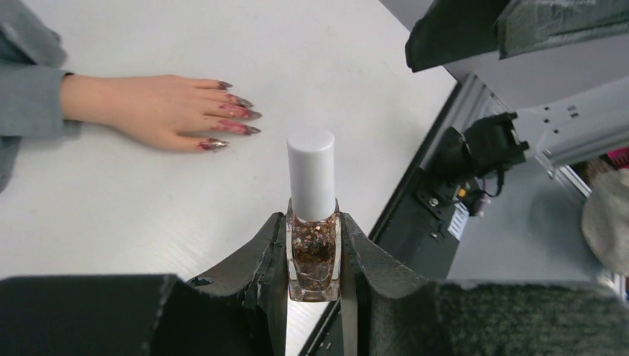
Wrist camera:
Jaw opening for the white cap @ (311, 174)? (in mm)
15 mm
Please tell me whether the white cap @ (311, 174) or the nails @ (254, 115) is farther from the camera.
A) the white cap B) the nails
B
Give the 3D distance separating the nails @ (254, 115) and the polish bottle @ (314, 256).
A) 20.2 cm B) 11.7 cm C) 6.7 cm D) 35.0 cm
D
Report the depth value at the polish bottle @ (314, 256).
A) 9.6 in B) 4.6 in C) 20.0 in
B
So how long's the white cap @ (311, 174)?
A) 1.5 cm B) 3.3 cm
B
